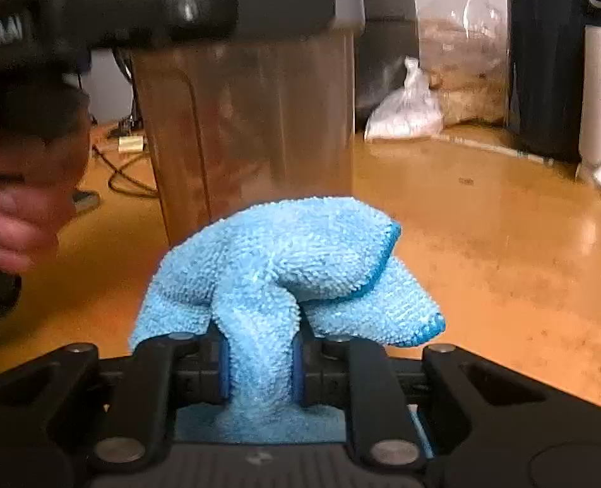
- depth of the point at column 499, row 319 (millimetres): 247
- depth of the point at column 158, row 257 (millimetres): 337
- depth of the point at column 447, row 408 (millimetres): 76
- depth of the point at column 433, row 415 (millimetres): 82
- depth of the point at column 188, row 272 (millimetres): 116
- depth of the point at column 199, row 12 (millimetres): 106
